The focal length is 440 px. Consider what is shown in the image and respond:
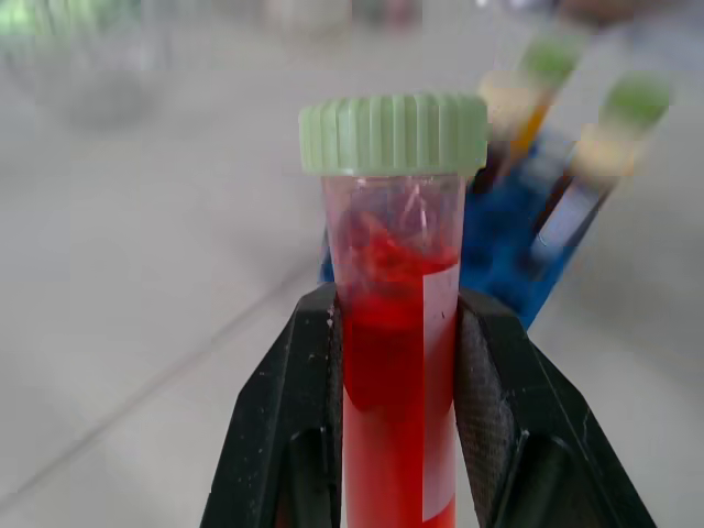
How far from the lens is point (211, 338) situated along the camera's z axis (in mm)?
280

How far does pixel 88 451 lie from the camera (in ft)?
0.760

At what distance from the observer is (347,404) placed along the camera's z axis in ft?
0.307

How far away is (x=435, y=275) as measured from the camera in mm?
81

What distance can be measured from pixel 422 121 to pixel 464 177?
0.015 m

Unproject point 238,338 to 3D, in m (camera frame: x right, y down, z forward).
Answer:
(-0.074, 0.047, 0.281)

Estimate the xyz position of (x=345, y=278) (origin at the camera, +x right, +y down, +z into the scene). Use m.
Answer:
(-0.001, 0.003, 0.086)

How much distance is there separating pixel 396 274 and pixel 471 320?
0.054 ft

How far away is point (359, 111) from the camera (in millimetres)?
73

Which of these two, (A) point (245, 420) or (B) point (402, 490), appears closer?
(A) point (245, 420)

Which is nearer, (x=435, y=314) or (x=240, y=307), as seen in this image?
(x=435, y=314)

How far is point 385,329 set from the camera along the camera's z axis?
83 mm

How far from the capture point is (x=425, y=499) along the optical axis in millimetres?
94

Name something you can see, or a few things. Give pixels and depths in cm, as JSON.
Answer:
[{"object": "red tube", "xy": [391, 342], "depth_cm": 8.3}]

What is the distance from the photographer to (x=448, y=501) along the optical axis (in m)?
0.099

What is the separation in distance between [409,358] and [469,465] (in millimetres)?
23

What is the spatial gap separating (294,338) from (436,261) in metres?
0.029

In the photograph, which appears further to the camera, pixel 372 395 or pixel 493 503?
pixel 372 395
